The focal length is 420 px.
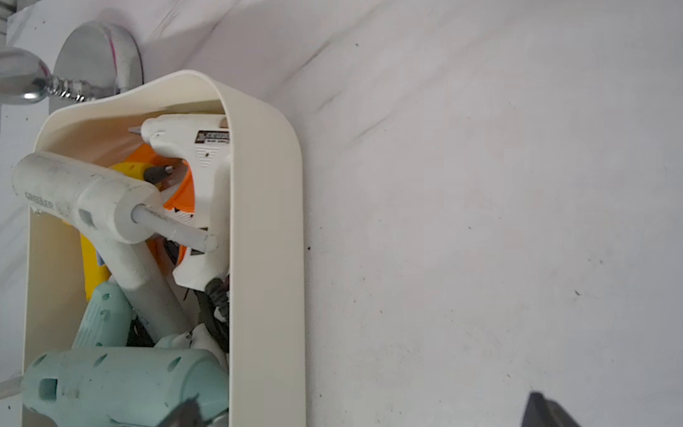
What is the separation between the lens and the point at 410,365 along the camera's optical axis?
257 millimetres

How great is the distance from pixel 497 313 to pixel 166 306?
221mm

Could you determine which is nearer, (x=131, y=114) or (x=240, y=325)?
(x=240, y=325)

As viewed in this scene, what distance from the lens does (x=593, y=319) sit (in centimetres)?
20.2

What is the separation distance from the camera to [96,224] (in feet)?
0.904

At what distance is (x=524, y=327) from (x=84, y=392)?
0.858 ft

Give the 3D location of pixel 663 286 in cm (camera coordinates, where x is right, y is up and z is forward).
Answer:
(14.8, -3.1, 18.6)

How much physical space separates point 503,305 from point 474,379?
4.3 centimetres

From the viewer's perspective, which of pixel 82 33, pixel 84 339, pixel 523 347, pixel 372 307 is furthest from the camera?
pixel 82 33

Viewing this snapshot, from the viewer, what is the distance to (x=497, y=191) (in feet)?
0.746

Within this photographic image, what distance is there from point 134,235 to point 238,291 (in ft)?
0.292

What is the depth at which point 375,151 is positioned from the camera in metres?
0.271

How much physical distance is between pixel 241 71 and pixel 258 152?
118mm

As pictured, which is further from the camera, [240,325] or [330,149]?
[330,149]

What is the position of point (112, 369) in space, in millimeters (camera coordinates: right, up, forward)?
(-137, -87, 270)

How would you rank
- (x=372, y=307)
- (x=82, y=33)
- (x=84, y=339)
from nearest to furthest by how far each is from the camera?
(x=372, y=307) → (x=84, y=339) → (x=82, y=33)

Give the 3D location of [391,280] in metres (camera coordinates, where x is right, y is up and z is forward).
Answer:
(0.032, -0.038, 0.265)

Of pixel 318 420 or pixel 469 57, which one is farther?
pixel 318 420

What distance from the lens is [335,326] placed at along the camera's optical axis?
288 mm

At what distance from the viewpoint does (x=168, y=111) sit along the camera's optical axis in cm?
31.6

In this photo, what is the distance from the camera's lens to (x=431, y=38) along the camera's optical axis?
248 millimetres

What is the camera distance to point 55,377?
28.9 centimetres

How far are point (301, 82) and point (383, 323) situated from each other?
168 millimetres
